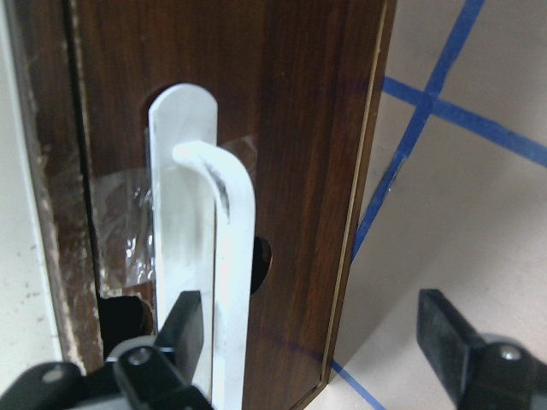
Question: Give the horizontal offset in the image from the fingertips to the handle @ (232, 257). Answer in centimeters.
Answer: 2.8 cm to the left

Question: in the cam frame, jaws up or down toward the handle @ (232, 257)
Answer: Up

